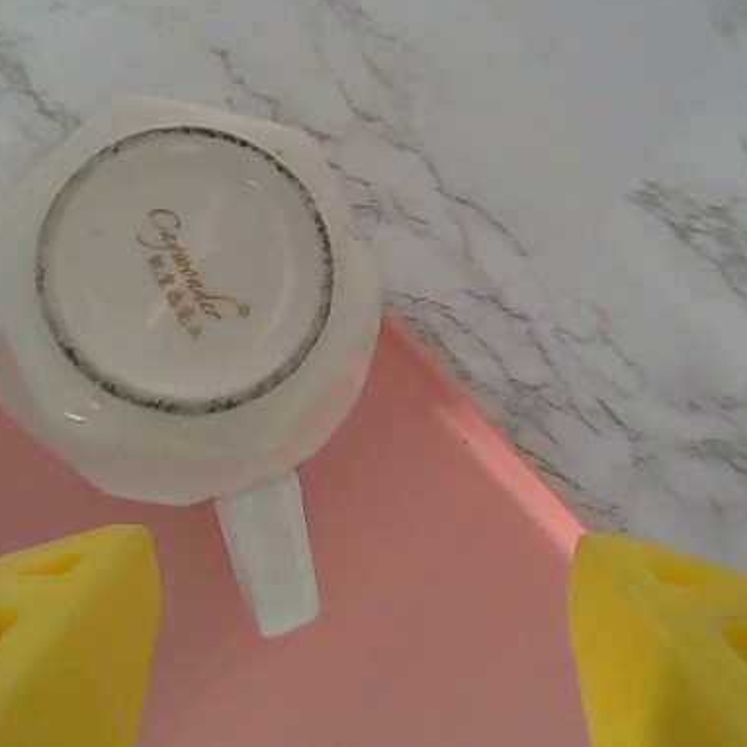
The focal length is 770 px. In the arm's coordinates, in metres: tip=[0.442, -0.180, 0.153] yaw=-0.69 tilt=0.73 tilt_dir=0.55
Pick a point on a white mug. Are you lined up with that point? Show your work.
White mug: pixel (188, 296)
Where the gripper would land if lowered straight down: (285, 527)
Gap right in the image: about -0.023 m
Gap up in the image: about 0.038 m
Image right, in the arm's axes = (cos(yaw), sin(yaw)) = (cos(-0.69), sin(-0.69)) = (0.771, -0.637)
Image up, in the arm's axes = (-sin(yaw), cos(yaw)) = (0.637, 0.771)
Move = gap right * image right + gap up * image up = -0.023 * (0.771, -0.637) + 0.038 * (0.637, 0.771) = (0.006, 0.044) m
New position = tip + move = (0.442, -0.180) + (0.006, 0.044) = (0.448, -0.136) m
Length of the move = sqrt(0.006^2 + 0.044^2) = 0.044 m
Lined up (within 0.02 m)? 0.044 >= 0.02, so no
